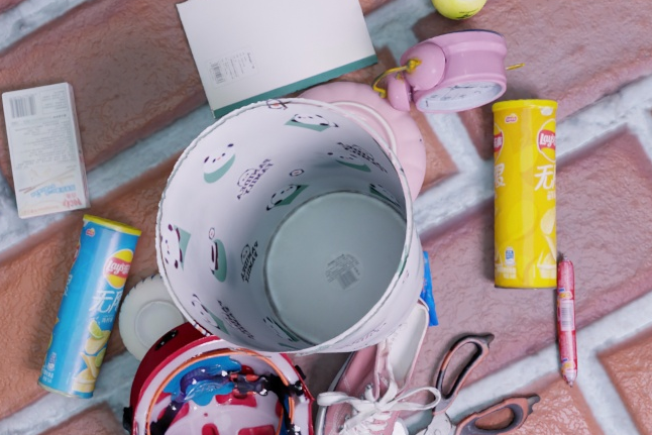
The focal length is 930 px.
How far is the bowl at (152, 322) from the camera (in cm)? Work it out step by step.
Opposite edges: (120, 336), (170, 295)
True span parallel to the image plane ~ 7.6 cm
Span in pixels = sqrt((170 - 120)**2 + (336 - 295)**2) = 65 px
Depth = focal length * true span / span in pixels = 930 * 7.6 / 65 = 108.7 cm
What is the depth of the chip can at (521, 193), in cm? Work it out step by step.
Opposite edges: (525, 99), (525, 288)
True span parallel to the image plane ~ 21.5 cm
Span in pixels = 288 - 99 = 189 px
Depth = focal length * true span / span in pixels = 930 * 21.5 / 189 = 105.8 cm
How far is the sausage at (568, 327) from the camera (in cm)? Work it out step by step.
Opposite edges: (564, 256), (568, 384)
True span parallel to the image plane ~ 14.9 cm
Span in pixels = sqrt((568 - 564)**2 + (384 - 256)**2) = 128 px
Depth = focal length * true span / span in pixels = 930 * 14.9 / 128 = 108.3 cm
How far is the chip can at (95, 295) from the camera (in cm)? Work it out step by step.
Opposite edges: (114, 220), (65, 394)
True span parallel to the image plane ~ 21.6 cm
Span in pixels = sqrt((114 - 65)**2 + (394 - 220)**2) = 181 px
Depth = focal length * true span / span in pixels = 930 * 21.6 / 181 = 111.0 cm
